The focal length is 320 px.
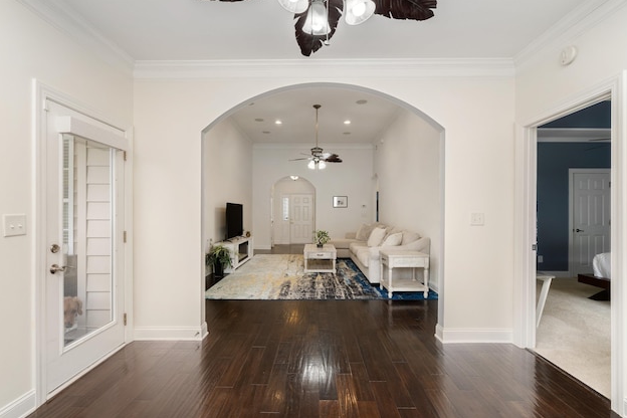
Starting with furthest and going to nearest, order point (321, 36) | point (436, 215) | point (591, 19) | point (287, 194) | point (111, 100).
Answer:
point (287, 194) > point (436, 215) > point (111, 100) > point (591, 19) > point (321, 36)

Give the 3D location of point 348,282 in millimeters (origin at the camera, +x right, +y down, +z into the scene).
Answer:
(599, 1282, 5498)

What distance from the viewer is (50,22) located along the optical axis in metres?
2.24

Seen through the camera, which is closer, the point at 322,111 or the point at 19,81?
the point at 19,81

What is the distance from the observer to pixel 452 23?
251 centimetres

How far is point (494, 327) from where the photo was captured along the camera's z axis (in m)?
3.17

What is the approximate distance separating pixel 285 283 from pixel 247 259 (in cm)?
256

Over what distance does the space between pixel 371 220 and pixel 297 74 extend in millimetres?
7170

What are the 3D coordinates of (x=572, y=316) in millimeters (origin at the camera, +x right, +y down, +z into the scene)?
(3188, 1320, 3923)

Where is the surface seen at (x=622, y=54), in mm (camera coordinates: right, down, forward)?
(2002, -999, 2073)

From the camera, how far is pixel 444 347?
3.05m

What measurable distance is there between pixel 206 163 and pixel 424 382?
4.76 meters

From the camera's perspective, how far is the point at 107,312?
2.87 metres

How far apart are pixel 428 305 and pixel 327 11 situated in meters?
3.83

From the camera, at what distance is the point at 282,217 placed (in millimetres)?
12046

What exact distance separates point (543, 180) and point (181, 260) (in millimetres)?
6855

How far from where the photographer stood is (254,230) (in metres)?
9.96

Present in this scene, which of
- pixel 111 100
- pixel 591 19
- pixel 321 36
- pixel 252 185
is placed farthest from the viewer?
pixel 252 185

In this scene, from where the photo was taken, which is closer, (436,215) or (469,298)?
(469,298)

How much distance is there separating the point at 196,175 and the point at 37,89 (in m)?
1.35

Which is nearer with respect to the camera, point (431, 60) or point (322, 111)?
point (431, 60)

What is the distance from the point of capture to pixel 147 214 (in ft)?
10.4

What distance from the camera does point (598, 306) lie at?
4.29m
